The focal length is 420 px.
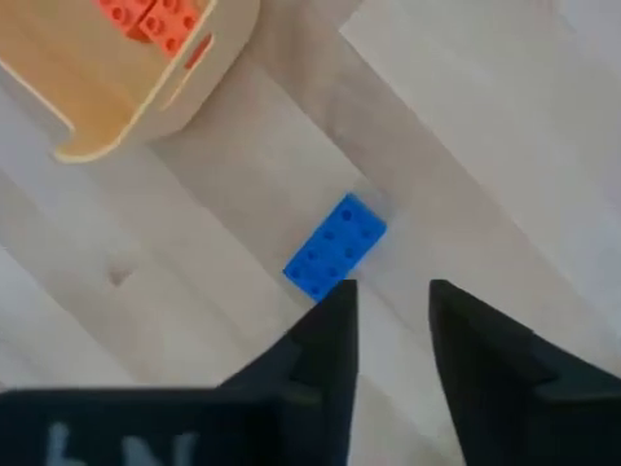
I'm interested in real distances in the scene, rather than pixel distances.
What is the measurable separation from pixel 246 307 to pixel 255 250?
0.141 feet

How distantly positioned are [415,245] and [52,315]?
285mm

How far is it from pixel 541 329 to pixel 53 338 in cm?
36.5

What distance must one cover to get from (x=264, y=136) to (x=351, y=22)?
8.9 centimetres

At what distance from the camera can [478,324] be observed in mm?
75

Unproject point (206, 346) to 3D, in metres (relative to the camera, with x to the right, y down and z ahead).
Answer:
(-0.076, 0.084, 0.318)

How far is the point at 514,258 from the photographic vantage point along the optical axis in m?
0.256

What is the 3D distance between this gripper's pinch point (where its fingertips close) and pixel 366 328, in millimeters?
187

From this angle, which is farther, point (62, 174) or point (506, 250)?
point (62, 174)

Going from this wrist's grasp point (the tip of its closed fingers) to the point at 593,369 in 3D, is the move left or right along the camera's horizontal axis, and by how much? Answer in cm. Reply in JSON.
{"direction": "right", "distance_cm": 2.0}

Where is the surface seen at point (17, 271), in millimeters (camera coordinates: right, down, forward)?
(-225, 29, 342)

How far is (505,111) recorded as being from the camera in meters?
0.241

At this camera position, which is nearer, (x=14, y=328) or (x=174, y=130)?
(x=174, y=130)

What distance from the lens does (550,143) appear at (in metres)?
0.238

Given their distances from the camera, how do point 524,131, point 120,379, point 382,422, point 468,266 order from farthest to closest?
point 120,379 > point 382,422 > point 468,266 > point 524,131

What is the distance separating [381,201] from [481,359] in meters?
0.204

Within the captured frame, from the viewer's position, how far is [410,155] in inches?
10.18

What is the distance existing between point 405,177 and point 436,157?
23 millimetres

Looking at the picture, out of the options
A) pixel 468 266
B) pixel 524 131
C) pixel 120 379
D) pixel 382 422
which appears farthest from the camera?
pixel 120 379

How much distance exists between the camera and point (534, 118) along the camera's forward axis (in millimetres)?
238

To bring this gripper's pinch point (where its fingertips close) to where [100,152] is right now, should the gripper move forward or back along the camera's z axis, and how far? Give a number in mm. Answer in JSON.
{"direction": "forward", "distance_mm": 106}

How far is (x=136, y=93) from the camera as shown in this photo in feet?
0.943

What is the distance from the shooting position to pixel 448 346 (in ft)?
0.282

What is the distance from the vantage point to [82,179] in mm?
314

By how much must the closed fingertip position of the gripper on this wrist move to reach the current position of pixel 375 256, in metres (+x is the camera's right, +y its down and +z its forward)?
(0.023, -0.002, 0.168)

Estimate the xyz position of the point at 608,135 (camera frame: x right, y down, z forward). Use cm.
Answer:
(17.8, -5.9, 23.0)

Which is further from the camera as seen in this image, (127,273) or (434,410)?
(127,273)
